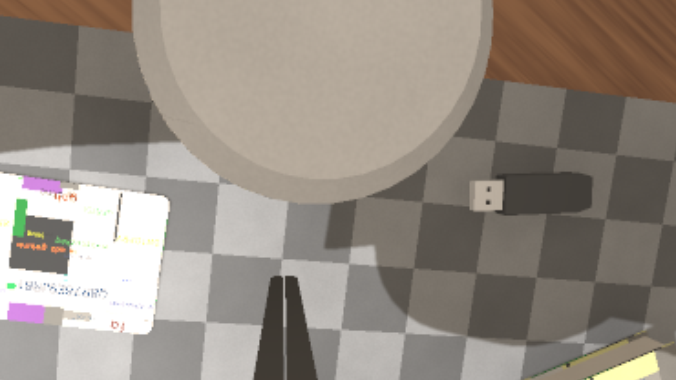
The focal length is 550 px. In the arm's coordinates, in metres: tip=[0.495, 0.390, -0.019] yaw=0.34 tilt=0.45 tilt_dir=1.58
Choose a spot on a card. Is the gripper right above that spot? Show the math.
Card: pixel (37, 251)
Spot straight below the gripper: (262, 247)
Offset right in the picture ≈ -0.083 m
Offset up in the picture ≈ 0.003 m
Picture right, in the arm's axes = (cos(yaw), sin(yaw)) = (cos(0.34), sin(0.34)) = (0.943, 0.333)
Picture up, in the arm's axes = (-sin(yaw), cos(yaw)) = (-0.333, 0.943)
Move = offset right * picture right + offset up * picture up = -0.083 * (0.943, 0.333) + 0.003 * (-0.333, 0.943) = (-0.079, -0.025) m
Target = tip + move = (0.495, 0.390) + (-0.079, -0.025) = (0.416, 0.365) m
Distance to move = sqrt((-0.079)^2 + (-0.025)^2) = 0.083 m
Lined up (within 0.02 m)? 0.083 >= 0.02, so no
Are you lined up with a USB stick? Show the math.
USB stick: pixel (532, 194)
Spot straight below the gripper: (262, 247)
Offset right in the picture ≈ 0.107 m
Offset up in the picture ≈ 0.018 m
Picture right, in the arm's axes = (cos(yaw), sin(yaw)) = (cos(0.34), sin(0.34)) = (0.943, 0.333)
Picture up, in the arm's axes = (-sin(yaw), cos(yaw)) = (-0.333, 0.943)
Move = offset right * picture right + offset up * picture up = 0.107 * (0.943, 0.333) + 0.018 * (-0.333, 0.943) = (0.095, 0.053) m
Target = tip + move = (0.495, 0.390) + (0.095, 0.053) = (0.590, 0.443) m
Distance to move = sqrt(0.095^2 + 0.053^2) = 0.109 m
Lined up (within 0.02 m)? 0.109 >= 0.02, so no
